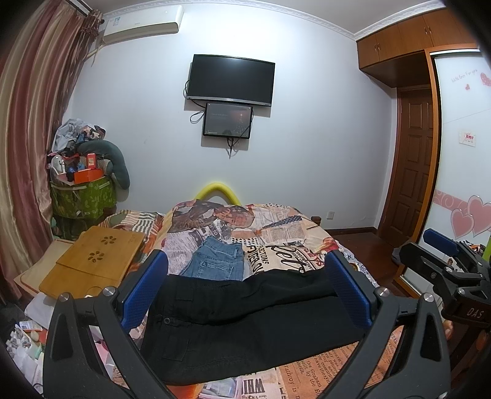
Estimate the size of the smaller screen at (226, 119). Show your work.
True size ≈ 38.5 cm
Edge pixels: (204, 118), (251, 122)
Size in pixels = √((251 − 204)² + (122 − 118)²) = 47 px
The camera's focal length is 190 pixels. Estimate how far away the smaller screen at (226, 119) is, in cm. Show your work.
Depth = focal length × true size / size in pixels = 190 × 38.5 / 47 = 155.6 cm
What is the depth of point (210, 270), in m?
0.609
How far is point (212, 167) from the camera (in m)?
1.629
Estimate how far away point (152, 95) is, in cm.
134.3
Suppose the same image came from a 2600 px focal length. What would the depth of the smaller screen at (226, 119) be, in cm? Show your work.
Depth = focal length × true size / size in pixels = 2600 × 38.5 / 47 = 2129.8 cm
